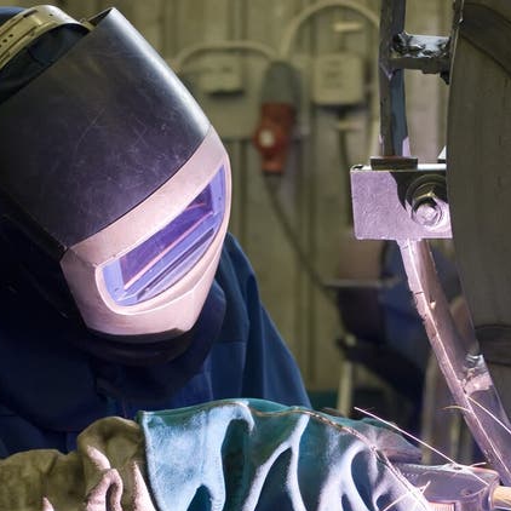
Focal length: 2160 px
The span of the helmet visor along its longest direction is 15 cm.
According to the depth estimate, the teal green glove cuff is 190 cm from the camera.
